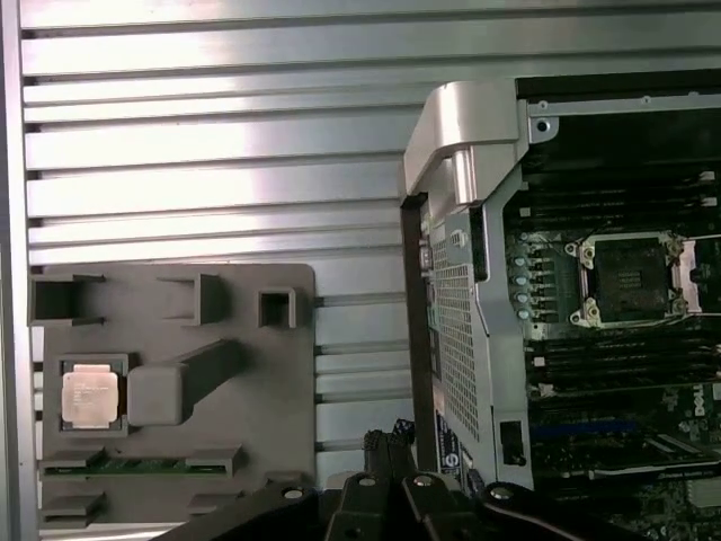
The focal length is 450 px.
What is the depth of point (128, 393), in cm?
22.3
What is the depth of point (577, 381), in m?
0.352
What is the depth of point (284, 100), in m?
0.374
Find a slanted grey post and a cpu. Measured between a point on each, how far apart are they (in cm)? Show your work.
Slanted grey post: at (186, 378), depth ≈ 23.2 cm
Cpu: at (91, 397), depth ≈ 34.3 cm
Offset in the image plane ≈ 12.4 cm
Depth offset = 34.3 - 23.2 = 11.1 cm
Straight-line distance = √(offset in the image plane² + depth offset²) = √(12.4² + 11.1²) = 16.6 cm
